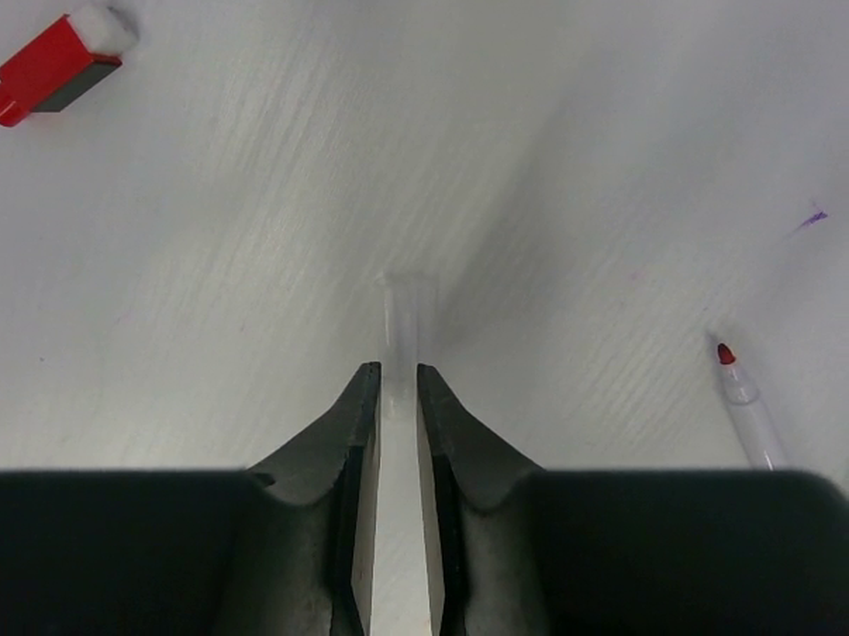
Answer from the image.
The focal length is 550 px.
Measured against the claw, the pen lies right.
